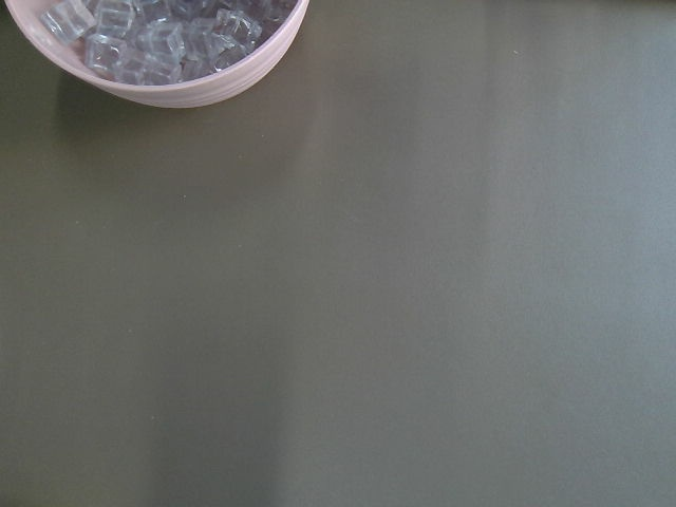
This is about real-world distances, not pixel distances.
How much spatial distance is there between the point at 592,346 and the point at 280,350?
230 mm

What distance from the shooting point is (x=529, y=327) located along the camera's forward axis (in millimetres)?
362

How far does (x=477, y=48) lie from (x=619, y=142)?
0.435ft

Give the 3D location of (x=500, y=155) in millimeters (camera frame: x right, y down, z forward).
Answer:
(124, -74, 378)

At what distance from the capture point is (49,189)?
37.3 cm

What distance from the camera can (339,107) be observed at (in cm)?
38.2

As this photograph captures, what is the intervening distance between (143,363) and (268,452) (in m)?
0.112

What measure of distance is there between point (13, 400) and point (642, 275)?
1.556 feet

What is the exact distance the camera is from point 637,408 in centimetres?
35.5

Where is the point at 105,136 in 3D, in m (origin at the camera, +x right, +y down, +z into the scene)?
(-0.181, -0.089, 0.378)

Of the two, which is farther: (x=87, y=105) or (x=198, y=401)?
(x=87, y=105)

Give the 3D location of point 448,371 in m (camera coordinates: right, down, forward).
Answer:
(0.080, 0.087, 0.358)

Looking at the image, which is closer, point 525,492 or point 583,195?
point 525,492

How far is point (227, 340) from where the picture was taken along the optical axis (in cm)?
36.0

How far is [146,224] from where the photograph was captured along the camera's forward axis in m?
0.370

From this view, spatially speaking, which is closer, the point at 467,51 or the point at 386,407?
the point at 386,407

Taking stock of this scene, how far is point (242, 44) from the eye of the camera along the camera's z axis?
1.085 feet

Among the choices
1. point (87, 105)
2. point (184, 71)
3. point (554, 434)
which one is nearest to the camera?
point (184, 71)

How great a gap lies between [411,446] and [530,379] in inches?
3.93

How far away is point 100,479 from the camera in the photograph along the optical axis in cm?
34.7

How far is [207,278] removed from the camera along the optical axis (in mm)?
365

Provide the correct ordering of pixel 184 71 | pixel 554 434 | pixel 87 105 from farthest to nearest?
1. pixel 87 105
2. pixel 554 434
3. pixel 184 71

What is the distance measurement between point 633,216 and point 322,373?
0.867 ft
